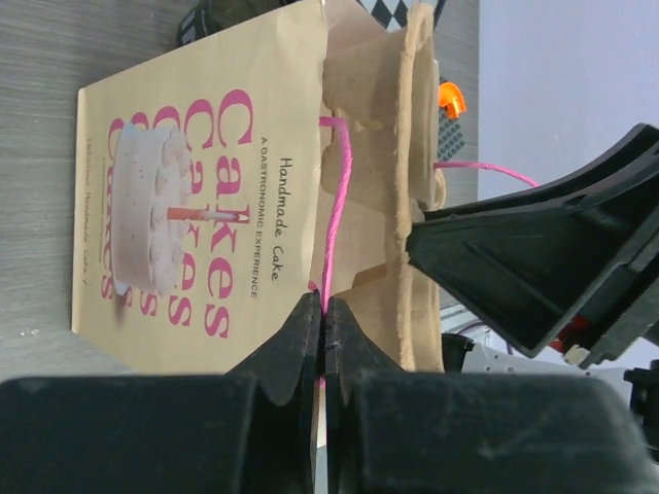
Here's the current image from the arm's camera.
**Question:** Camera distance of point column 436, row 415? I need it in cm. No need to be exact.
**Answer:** Approximately 3 cm

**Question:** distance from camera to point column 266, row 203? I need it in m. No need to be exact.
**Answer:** Approximately 0.21 m

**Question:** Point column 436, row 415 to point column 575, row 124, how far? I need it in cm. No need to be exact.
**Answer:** Approximately 87 cm

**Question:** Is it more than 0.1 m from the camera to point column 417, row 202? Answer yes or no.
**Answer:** Yes

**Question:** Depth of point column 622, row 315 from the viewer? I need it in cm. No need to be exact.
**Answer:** Approximately 17 cm

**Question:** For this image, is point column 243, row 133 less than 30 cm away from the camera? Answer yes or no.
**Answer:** Yes

